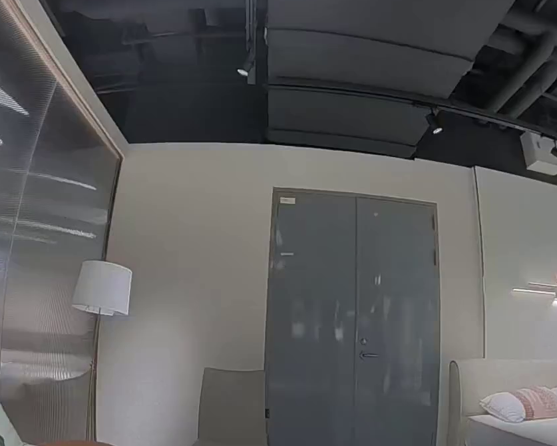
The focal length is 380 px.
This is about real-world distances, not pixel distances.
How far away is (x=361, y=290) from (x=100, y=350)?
216.9 cm

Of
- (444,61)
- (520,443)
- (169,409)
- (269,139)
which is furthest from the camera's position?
(269,139)

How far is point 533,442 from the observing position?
1.529 meters

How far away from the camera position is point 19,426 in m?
1.570

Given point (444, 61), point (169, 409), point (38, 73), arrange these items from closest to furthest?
point (38, 73) → point (444, 61) → point (169, 409)

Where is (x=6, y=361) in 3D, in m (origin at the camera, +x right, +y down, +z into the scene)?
(-1.469, 0.624, 1.598)

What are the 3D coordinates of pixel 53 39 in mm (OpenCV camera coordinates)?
(-1360, -1212, 1962)

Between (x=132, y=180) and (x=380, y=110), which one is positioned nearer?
(x=380, y=110)

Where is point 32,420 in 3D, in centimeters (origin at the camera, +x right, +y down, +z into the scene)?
(-148.0, 103.5, 170.3)

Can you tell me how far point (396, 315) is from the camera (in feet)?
9.470

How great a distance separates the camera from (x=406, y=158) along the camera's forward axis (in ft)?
11.034

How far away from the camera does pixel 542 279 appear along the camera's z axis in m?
3.003

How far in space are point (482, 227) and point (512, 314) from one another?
84.1 cm

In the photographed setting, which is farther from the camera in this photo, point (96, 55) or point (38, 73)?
point (96, 55)

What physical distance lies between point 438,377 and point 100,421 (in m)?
2.800

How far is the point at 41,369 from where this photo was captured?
192.1 centimetres

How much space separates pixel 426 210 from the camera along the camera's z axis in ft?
10.547

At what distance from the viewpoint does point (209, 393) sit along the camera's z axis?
1.949 metres

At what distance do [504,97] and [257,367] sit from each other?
3.344m

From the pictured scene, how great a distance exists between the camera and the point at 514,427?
184.6 centimetres

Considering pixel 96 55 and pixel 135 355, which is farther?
pixel 96 55

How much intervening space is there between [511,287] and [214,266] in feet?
8.580

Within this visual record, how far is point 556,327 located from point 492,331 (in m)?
0.775
